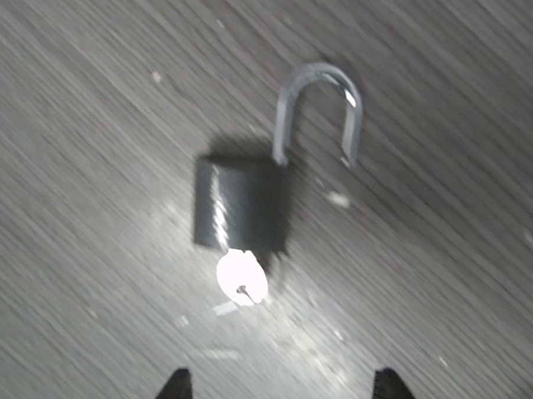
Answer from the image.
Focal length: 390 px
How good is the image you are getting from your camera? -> It is somewhat blurry and dim, with a bright glare on the shiny metal.
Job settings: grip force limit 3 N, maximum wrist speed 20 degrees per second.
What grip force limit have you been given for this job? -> 3 N
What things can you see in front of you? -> An open padlock with a key in it on a grey wood-grain surface, and two dark gripper tips at the bottom edge.
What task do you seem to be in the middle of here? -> Working a lock with its key
